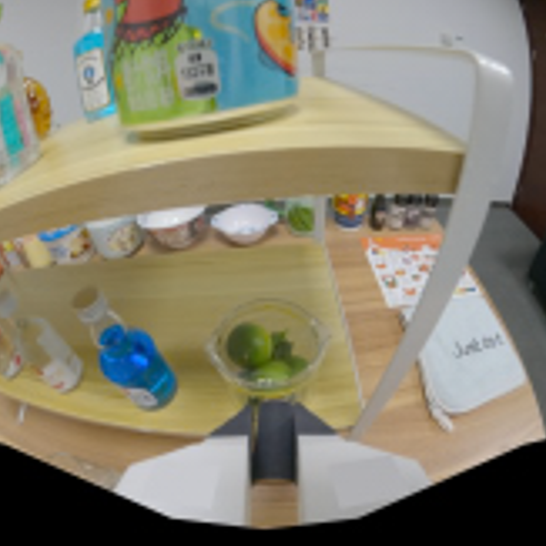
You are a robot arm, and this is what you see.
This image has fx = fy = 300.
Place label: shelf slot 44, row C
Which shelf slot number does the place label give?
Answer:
Slot 44
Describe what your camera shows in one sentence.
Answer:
A gripper points toward a clear bowl of green fruit on a light wooden shelf unit, with blue and clear bottles to the left, small bowls and jars behind, and a pale pouch and a printed sheet to the right.
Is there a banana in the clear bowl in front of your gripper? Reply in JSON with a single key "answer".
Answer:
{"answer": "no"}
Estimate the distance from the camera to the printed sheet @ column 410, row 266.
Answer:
50.6 centimeters
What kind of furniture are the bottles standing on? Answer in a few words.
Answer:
A light wooden shelf unit
